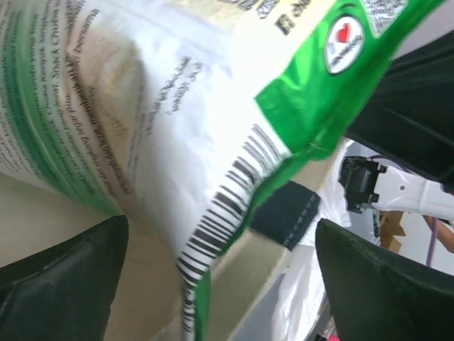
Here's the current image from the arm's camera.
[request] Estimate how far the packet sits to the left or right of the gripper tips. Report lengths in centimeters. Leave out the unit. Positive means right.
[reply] -1.8
